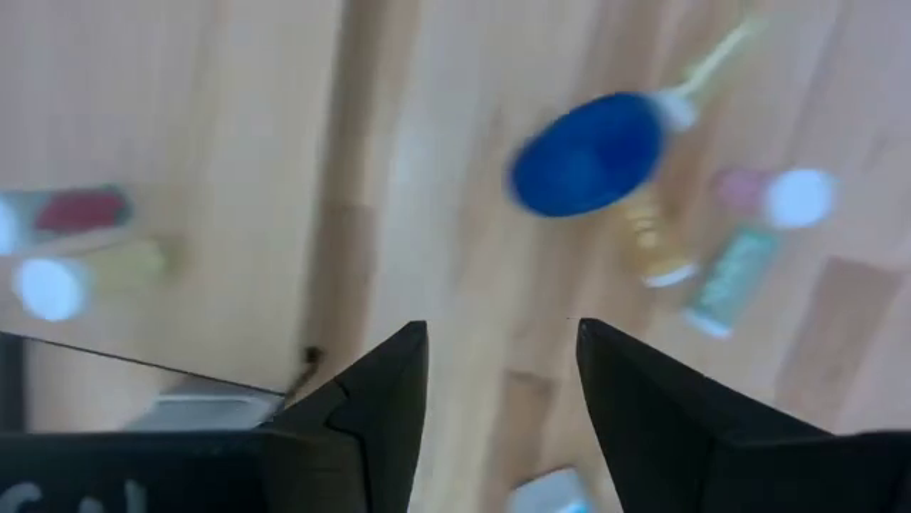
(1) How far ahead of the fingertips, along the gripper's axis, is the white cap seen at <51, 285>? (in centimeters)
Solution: 7.4 cm
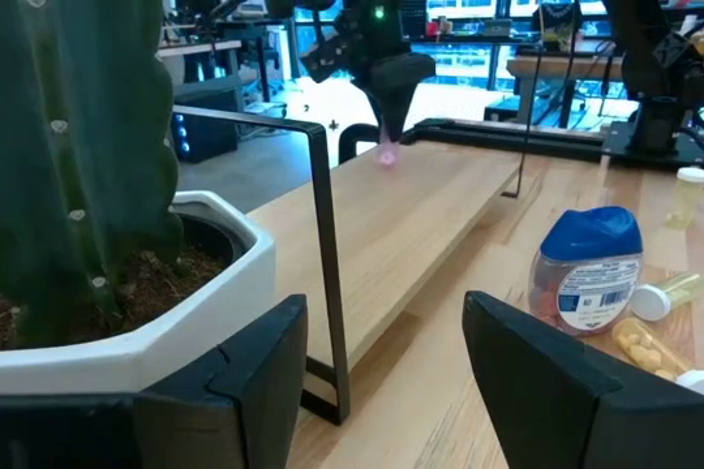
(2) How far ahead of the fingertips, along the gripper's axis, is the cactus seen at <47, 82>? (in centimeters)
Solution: 2.2 cm
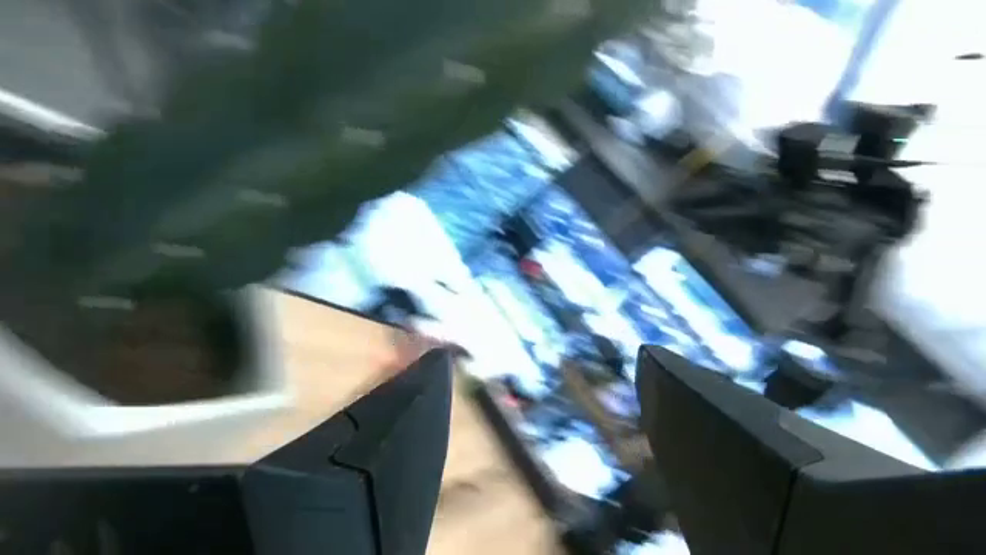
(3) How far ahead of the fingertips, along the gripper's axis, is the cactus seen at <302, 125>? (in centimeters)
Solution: 4.5 cm
